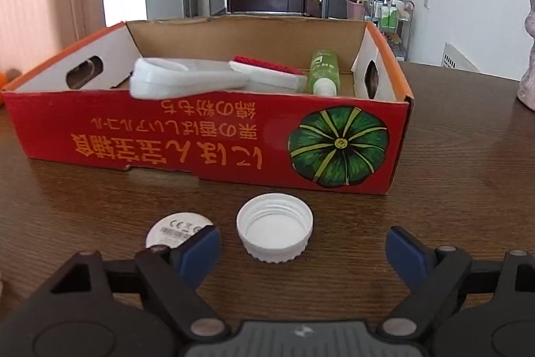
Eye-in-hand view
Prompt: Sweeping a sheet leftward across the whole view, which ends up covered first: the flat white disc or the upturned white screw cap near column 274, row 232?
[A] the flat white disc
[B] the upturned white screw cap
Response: B

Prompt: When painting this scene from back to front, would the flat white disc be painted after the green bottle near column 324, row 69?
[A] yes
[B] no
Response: A

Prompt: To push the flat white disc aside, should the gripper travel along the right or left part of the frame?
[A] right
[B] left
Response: B

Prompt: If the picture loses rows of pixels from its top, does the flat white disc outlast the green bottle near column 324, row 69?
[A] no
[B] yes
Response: B

